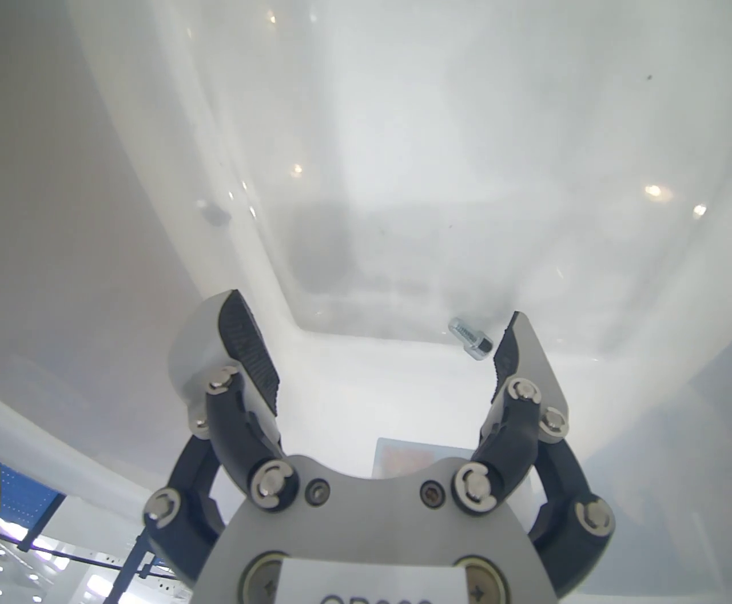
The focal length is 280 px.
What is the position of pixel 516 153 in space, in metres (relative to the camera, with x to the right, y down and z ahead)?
(0.057, -0.054, 0.096)

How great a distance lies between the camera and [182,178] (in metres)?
0.12

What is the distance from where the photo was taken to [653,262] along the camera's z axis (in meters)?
0.11

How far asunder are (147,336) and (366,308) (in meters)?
0.17

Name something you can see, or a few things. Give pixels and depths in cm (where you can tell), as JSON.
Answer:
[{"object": "clear tray", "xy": [366, 394]}, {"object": "bolt", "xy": [472, 339], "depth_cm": 14.8}]

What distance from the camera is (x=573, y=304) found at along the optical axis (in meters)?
0.13

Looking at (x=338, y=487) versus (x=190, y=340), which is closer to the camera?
(x=338, y=487)

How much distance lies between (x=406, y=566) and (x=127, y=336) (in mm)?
244

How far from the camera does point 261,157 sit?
0.12 meters

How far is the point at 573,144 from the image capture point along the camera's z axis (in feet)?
0.30

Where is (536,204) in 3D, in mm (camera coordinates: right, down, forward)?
(70, -39, 106)

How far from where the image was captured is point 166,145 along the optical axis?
10.8cm

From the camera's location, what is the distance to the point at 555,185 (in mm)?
100

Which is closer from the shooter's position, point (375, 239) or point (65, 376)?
point (375, 239)

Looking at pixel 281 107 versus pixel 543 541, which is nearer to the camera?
pixel 543 541

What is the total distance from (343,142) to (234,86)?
0.05 metres

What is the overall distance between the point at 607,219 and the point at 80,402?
38.3 centimetres

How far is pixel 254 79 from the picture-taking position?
9.6cm
